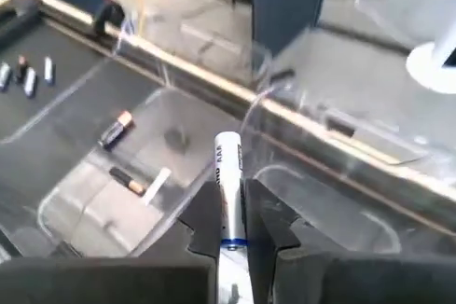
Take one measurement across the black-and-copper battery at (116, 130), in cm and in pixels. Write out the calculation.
Physical size ≈ 4.9 cm
Edge pixels: (102, 146), (131, 115)
Size in the image = sqrt((131 - 102)^2 + (146 - 115)^2) = 42 px
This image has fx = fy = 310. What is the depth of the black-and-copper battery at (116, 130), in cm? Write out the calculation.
Depth = focal length * physical size / size in the image = 310 * 4.9 / 42 = 36.2 cm
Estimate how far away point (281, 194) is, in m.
0.309
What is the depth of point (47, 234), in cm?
31.5
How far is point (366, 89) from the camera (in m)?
1.392
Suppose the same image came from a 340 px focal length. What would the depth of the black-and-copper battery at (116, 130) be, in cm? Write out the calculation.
Depth = focal length * physical size / size in the image = 340 * 4.9 / 42 = 39.7 cm
